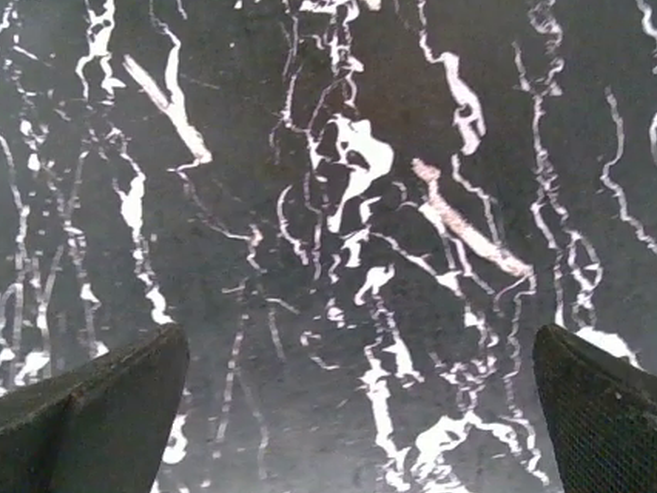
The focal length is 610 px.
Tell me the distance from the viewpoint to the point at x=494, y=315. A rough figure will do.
roughly 0.27 m

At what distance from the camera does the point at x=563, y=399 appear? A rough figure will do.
roughly 0.12 m

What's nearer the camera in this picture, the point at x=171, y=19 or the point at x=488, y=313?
the point at x=488, y=313

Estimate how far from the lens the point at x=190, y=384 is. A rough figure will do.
roughly 0.30 m

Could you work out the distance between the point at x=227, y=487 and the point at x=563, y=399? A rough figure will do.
roughly 0.21 m

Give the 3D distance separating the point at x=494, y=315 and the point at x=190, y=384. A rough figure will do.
roughly 0.15 m

